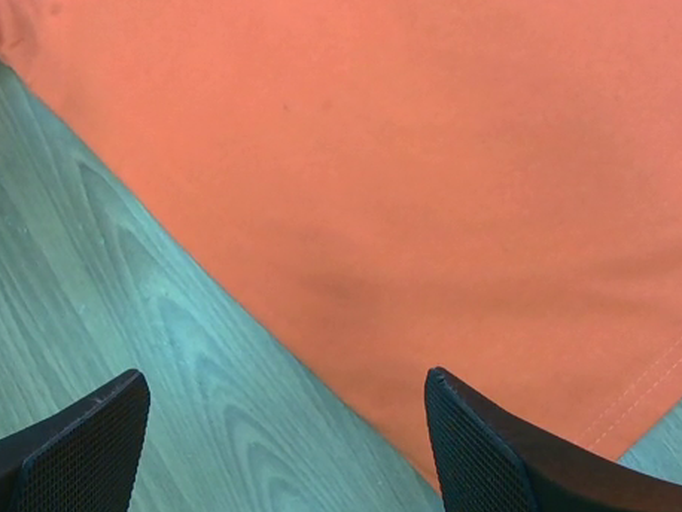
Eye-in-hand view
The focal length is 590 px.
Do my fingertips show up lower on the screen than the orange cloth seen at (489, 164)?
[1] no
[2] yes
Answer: [2]
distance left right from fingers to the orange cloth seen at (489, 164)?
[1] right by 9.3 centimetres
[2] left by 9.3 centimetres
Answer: [1]
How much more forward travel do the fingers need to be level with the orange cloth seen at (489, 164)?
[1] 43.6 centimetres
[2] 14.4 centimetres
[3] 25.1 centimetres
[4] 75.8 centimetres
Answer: [2]
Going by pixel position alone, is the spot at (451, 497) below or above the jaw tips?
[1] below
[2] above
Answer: [1]
